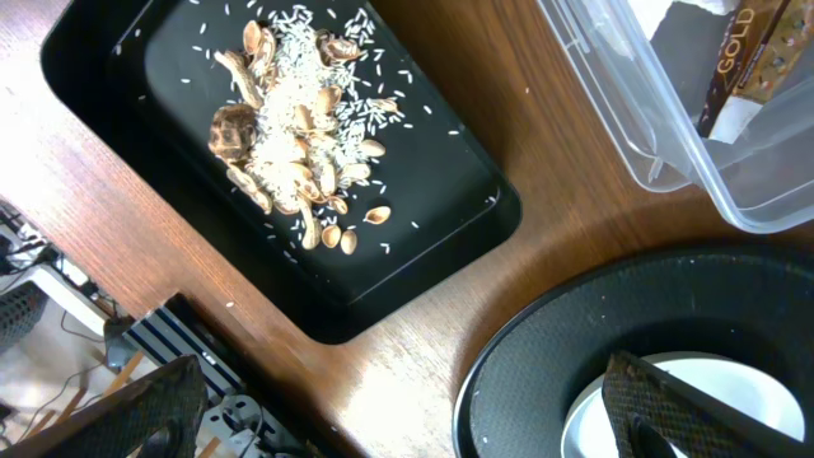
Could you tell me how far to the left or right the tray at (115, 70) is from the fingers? left by 20.4cm
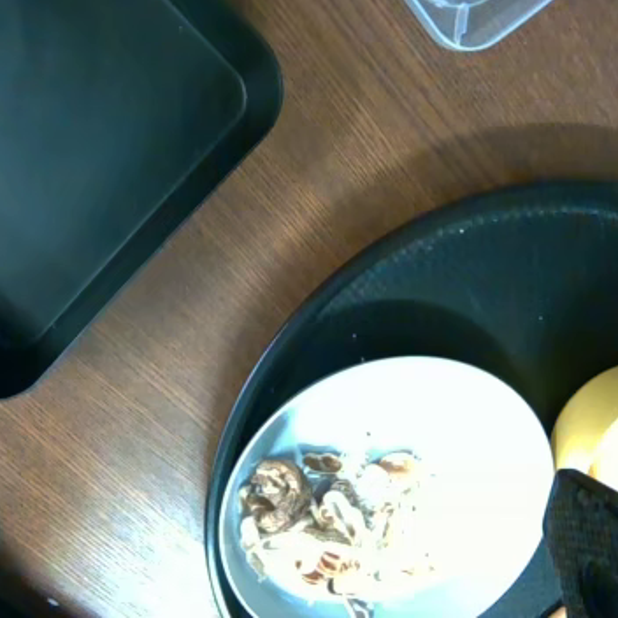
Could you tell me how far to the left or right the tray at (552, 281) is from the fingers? right by 14.8cm
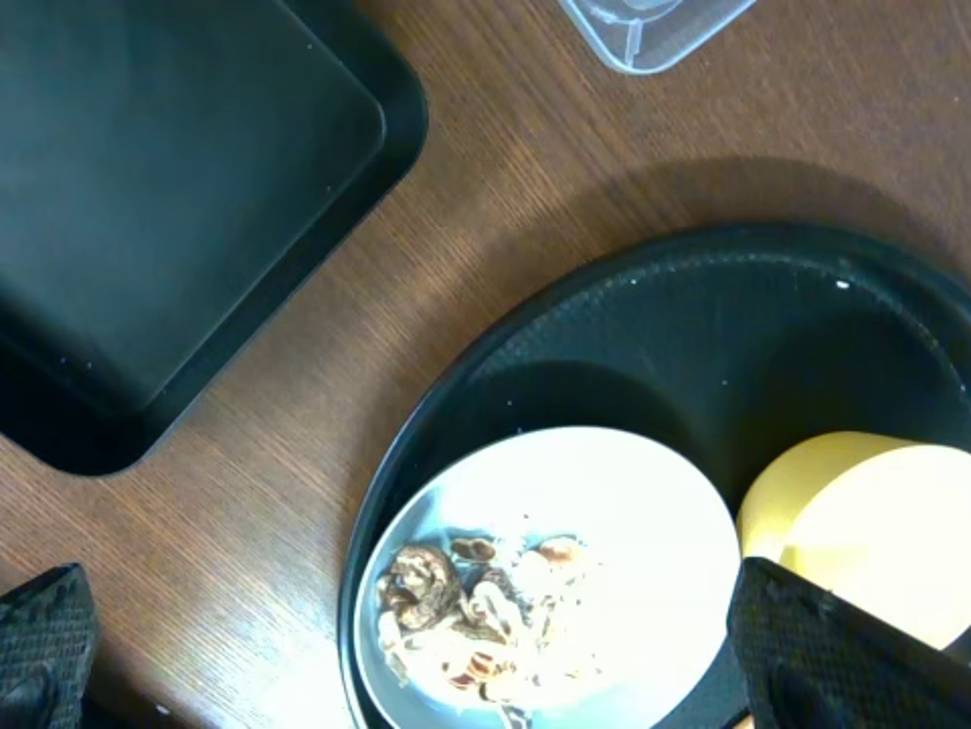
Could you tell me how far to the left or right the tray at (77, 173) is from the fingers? left by 12.6cm
